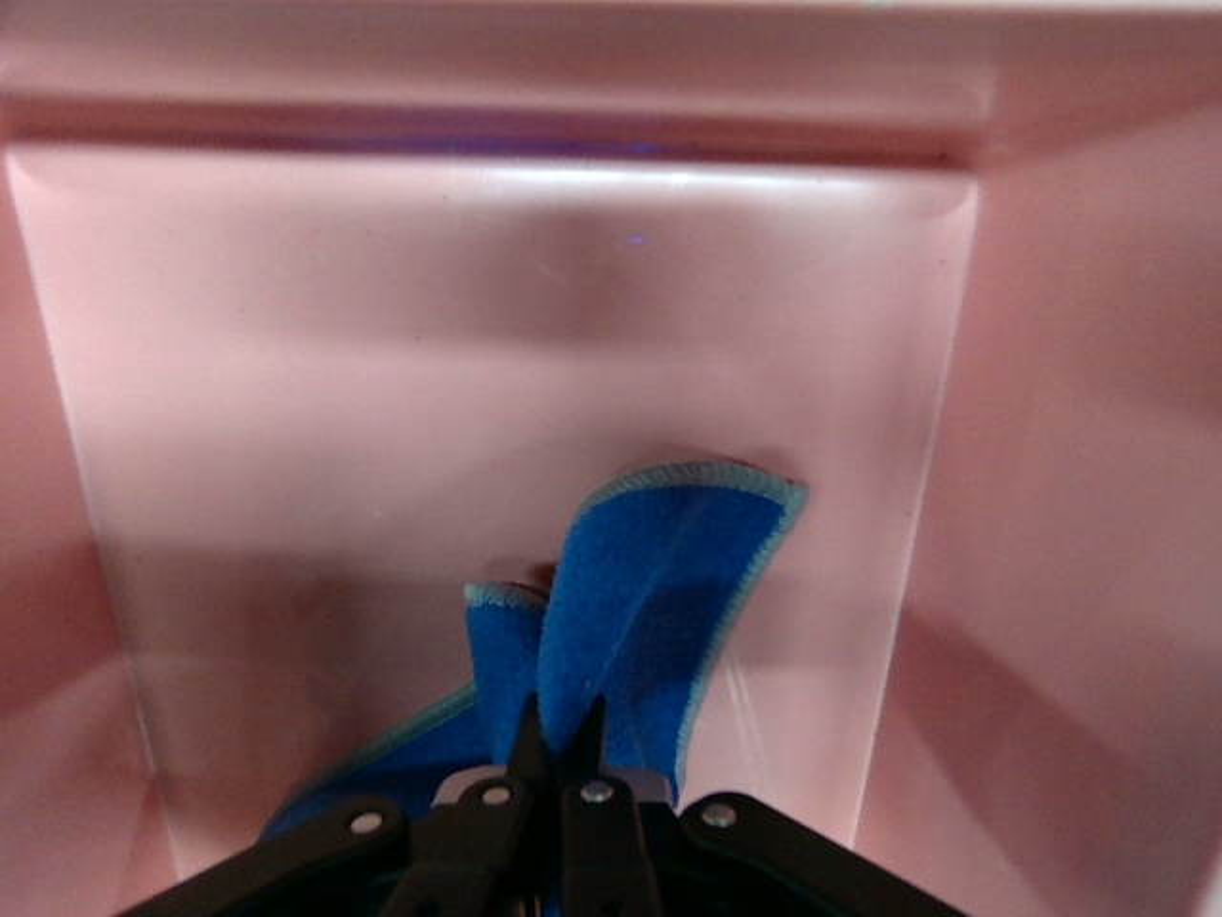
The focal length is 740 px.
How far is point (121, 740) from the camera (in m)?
0.219
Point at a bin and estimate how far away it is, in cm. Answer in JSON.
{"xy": [367, 277], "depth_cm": 17.4}
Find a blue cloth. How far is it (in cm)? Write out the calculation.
Pixel: (669, 549)
Endpoints: (468, 605), (681, 785)
Size in pixels = sqrt((681 - 468)**2 + (785 - 605)**2) = 279 px
Physical size ~ 6.7 cm
Distance from the camera = focal length * physical size / size in pixels = 740 * 6.7 / 279 = 17.8 cm
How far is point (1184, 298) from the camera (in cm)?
10.5
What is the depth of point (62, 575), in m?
0.193
